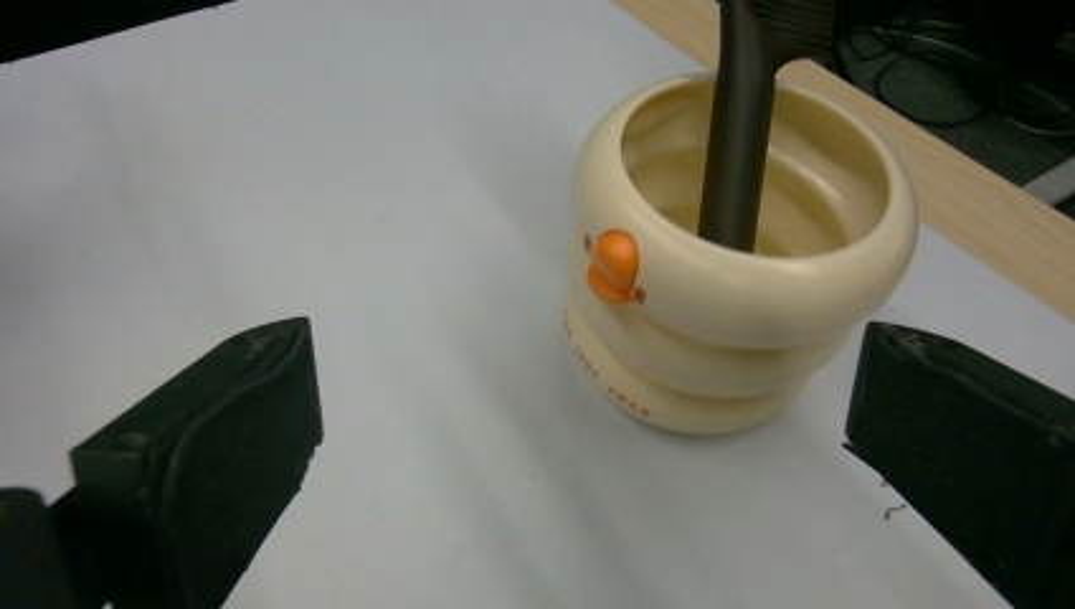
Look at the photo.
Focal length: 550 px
The orange knob located at (614, 252): how long, in cm? Tell me briefly. -> Around 2.0 cm long.
